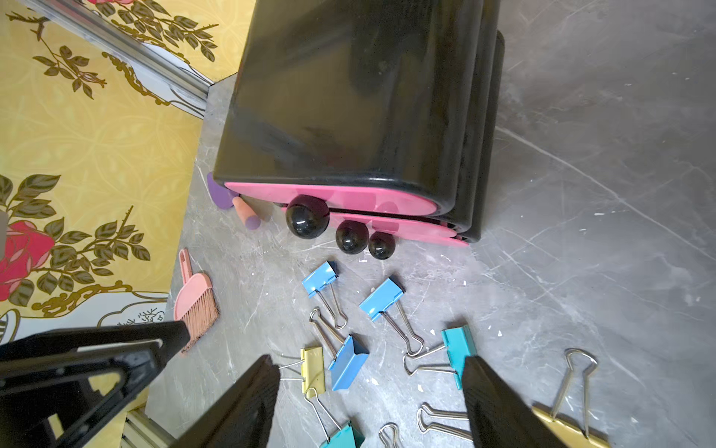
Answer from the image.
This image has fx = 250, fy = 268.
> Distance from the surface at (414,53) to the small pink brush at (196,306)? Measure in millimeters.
Approximately 540 mm.
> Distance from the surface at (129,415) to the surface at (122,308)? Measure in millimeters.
Approximately 203 mm.
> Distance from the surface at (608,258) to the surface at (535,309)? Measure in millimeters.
Approximately 70 mm.
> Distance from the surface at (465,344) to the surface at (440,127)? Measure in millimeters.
Approximately 192 mm.
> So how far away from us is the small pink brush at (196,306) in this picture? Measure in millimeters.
Approximately 477 mm.
